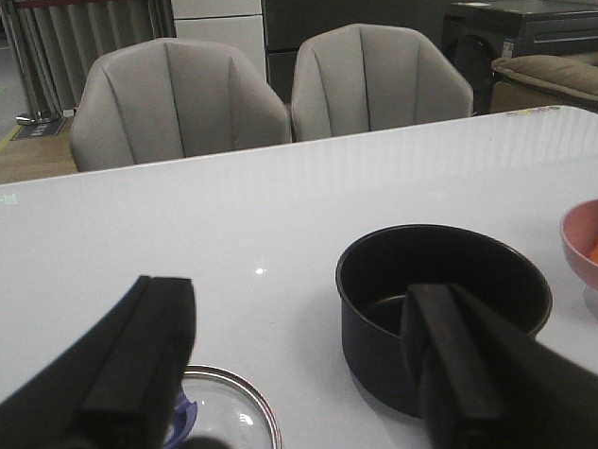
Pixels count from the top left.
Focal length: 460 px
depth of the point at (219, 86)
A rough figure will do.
It's 111 cm away.
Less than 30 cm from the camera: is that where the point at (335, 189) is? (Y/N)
N
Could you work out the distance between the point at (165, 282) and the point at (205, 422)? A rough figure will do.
Roughly 32 cm.
